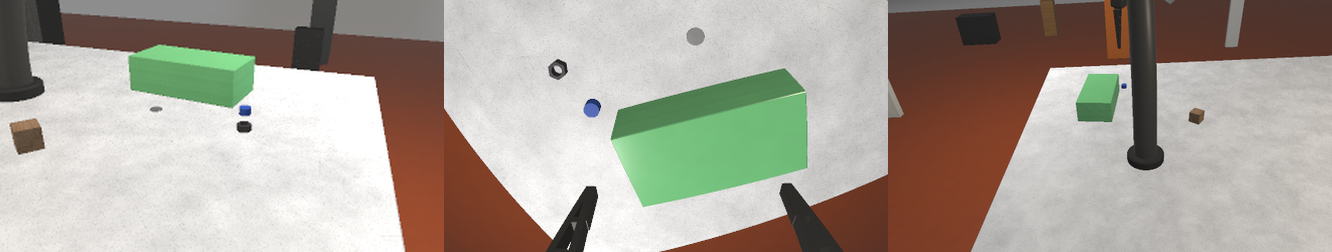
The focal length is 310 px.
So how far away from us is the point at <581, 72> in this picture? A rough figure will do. 33 cm
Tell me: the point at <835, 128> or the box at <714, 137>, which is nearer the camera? the box at <714, 137>
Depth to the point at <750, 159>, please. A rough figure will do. 32 cm
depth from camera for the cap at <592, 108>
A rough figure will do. 34 cm
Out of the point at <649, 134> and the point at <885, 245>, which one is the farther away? the point at <885, 245>
